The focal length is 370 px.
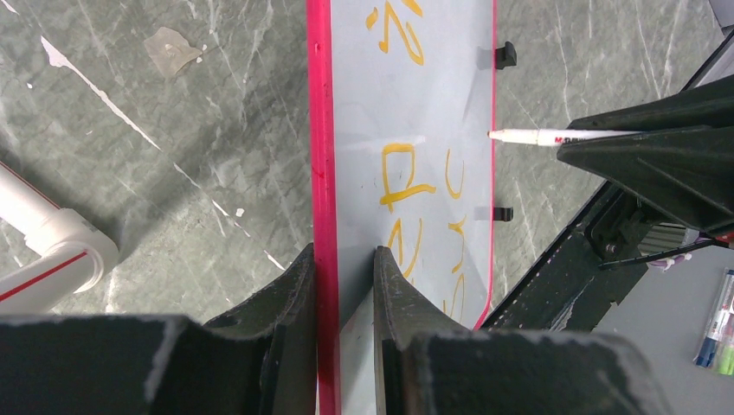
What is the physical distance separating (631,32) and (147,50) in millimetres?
503

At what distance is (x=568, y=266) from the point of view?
423 millimetres

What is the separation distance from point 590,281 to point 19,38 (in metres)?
0.565

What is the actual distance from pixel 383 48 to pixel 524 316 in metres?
0.361

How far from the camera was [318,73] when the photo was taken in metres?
0.113

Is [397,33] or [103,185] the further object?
[103,185]

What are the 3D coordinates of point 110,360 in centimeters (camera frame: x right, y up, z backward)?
(-2.2, -1.3, -3.2)

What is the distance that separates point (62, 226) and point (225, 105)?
0.451 feet

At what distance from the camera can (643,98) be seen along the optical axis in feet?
1.460

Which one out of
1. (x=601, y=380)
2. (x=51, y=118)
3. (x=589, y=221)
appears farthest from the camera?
(x=589, y=221)

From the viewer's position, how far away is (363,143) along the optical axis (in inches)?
5.32

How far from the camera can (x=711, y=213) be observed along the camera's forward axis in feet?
0.601

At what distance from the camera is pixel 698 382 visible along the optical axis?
524 millimetres

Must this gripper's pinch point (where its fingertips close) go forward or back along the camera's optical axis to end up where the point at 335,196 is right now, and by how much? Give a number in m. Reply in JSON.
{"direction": "back", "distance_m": 0.029}

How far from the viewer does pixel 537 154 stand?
39.9 centimetres

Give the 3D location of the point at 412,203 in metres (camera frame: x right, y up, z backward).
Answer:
(0.022, 0.003, -0.178)

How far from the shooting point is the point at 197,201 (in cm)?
29.2

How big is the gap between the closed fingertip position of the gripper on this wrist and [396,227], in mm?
26

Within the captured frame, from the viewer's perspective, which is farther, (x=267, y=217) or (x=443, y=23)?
(x=267, y=217)

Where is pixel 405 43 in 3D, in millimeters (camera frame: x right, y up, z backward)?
(17, 74, -165)

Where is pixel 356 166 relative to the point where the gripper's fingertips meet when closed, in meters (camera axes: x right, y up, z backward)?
(0.003, 0.033, 0.018)

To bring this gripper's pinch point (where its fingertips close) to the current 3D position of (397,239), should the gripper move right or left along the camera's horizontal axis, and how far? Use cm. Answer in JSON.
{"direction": "right", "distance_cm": 2.0}

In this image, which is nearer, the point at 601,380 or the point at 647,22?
the point at 601,380

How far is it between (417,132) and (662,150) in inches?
4.39

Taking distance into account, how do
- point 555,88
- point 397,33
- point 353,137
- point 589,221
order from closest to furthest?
point 353,137, point 397,33, point 555,88, point 589,221

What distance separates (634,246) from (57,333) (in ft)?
1.790

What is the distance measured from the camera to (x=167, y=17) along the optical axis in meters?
0.274
